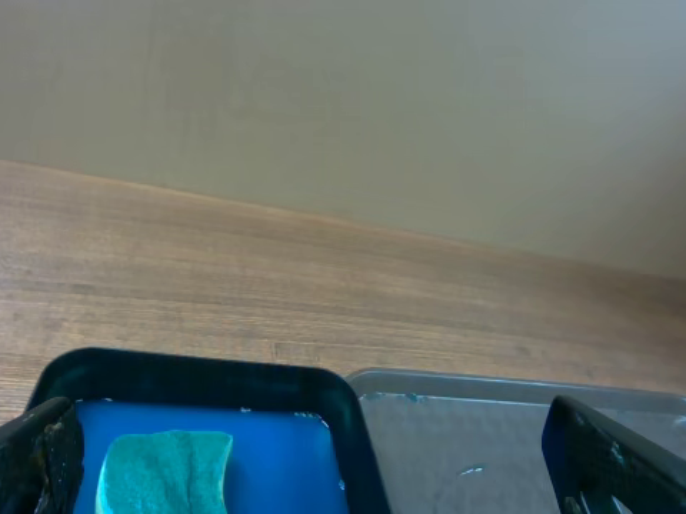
> I'd like the distance from the camera to the spot at (317, 411). Measure in cm.
Approximately 31.9 cm.
> Next, the distance between the spot at (576, 227) and the spot at (190, 263). Measure in cm.
Approximately 60.7 cm.
> How far is the spot at (52, 281) to the spot at (39, 381) (cm)?
Approximately 15.9 cm.
> For this image, determine the depth of the spot at (39, 381). Measure in cm.
Approximately 23.3 cm.
> I want to know how far the spot at (576, 227) is from the camera. Measure in cm.
Approximately 75.8 cm.
> Tell me the distance from the viewpoint to the spot at (127, 400). Measure in cm.
Approximately 28.4 cm.
